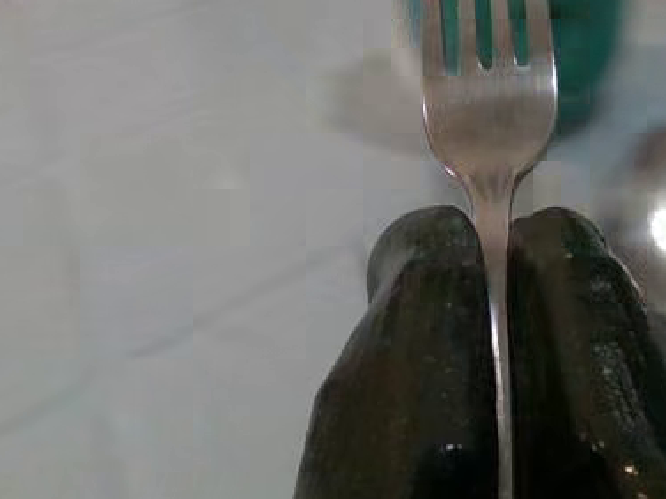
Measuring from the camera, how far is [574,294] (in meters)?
0.069

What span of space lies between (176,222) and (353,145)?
6.0cm

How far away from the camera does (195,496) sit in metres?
0.146

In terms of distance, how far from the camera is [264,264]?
0.638ft

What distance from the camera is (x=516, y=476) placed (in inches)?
2.71

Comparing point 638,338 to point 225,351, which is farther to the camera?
point 225,351

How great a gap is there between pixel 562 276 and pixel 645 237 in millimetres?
96

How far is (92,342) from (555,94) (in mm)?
126

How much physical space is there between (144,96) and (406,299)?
0.229 m

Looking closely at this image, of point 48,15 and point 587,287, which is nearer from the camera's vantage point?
point 587,287

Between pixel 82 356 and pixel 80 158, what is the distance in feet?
0.303

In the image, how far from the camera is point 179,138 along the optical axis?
250 millimetres

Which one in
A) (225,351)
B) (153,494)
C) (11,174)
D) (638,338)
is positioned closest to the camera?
(638,338)

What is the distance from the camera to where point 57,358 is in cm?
18.0

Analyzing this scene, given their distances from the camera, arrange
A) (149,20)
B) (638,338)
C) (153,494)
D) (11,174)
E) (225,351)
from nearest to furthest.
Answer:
(638,338) → (153,494) → (225,351) → (11,174) → (149,20)

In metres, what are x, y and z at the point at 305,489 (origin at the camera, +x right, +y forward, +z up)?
(-0.002, 0.062, -0.020)

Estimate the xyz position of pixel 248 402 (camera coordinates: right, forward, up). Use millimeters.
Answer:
(-18, 161, -33)

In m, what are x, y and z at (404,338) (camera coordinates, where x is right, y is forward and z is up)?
(0.007, 0.068, -0.008)

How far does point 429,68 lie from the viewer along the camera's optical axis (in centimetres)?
12.1

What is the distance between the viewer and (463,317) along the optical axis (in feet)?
0.228

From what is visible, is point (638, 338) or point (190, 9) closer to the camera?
point (638, 338)

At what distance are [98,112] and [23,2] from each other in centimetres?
15.2

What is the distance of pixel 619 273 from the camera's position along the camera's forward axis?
2.86 inches
